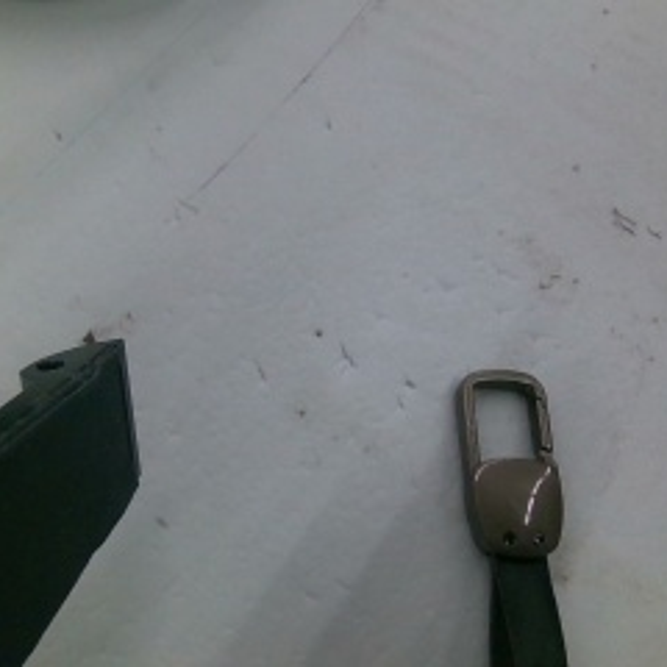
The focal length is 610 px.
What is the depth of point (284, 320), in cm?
14.7
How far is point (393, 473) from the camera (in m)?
0.138
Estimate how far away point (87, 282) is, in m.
0.142
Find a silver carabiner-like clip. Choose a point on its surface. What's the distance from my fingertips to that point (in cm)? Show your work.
Where the fingertips would meet: pixel (413, 373), depth ≈ 11.4 cm
Silver carabiner-like clip: pixel (509, 484), depth ≈ 13.2 cm
Ahead = object depth - fingertip depth = 13.2 - 11.4 = 1.8 cm
Right of the fingertips ≈ 2.3 cm
Down from the fingertips ≈ 2.6 cm
Total distance = sqrt(ahead^2 + right^2 + down^2) = sqrt(1.8^2 + 2.3^2 + 2.6^2) = 3.9 cm
